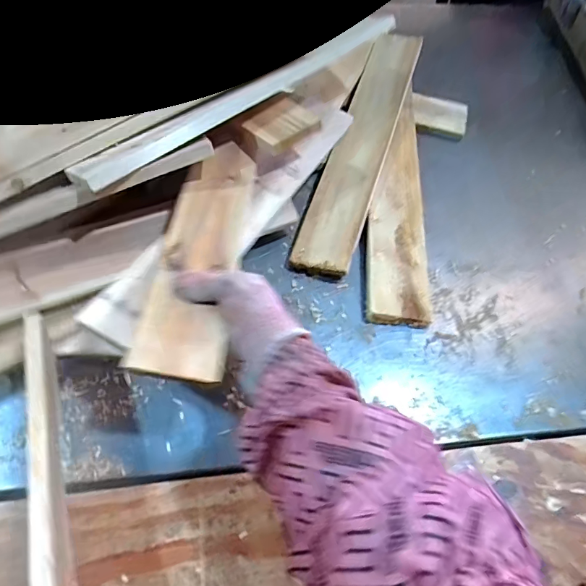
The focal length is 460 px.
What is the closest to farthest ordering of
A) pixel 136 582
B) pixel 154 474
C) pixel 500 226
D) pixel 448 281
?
pixel 136 582
pixel 154 474
pixel 448 281
pixel 500 226

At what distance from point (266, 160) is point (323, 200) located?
4.45 inches

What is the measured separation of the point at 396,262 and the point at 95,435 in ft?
1.361

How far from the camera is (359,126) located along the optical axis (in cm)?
70.1

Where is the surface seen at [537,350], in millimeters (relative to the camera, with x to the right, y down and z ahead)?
(297, 70, 555)

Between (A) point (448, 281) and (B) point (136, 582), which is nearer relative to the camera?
(B) point (136, 582)

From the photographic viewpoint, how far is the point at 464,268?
63.2 centimetres

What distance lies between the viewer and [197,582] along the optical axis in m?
0.413

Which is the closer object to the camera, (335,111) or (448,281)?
(448,281)

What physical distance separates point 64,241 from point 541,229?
632 mm

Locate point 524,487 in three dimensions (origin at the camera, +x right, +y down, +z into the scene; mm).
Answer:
(239, 200, 469)

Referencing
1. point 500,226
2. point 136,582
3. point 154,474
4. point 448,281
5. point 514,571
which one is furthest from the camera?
point 500,226

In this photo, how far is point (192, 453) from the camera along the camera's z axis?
479 mm

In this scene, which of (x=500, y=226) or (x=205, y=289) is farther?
(x=500, y=226)

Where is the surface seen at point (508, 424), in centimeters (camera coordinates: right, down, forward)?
(25.0, 15.3, 53.0)

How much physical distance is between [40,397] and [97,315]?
8.6cm

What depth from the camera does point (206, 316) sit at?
430mm

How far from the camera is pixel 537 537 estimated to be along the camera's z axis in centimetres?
45.2

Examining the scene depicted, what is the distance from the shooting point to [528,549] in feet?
0.852

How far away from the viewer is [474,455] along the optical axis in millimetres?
478

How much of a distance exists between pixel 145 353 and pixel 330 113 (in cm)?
49.4

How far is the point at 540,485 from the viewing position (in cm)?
47.0

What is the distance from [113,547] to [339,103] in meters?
0.667
